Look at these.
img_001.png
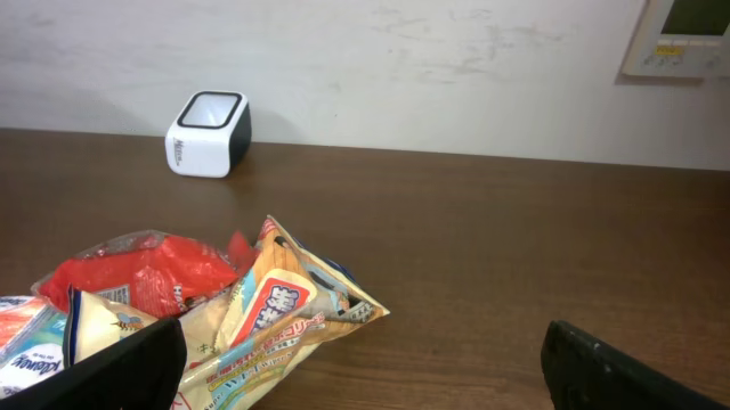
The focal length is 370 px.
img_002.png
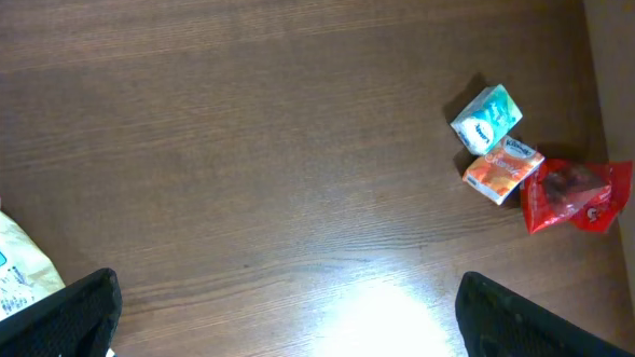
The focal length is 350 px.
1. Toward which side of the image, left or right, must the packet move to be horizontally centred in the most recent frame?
Left.
